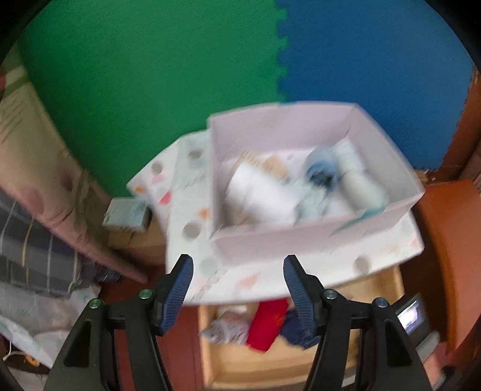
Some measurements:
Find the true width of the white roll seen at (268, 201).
5.1 centimeters

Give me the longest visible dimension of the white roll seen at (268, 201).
8.7 centimeters

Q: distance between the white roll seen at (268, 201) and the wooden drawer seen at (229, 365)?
34.8 centimeters

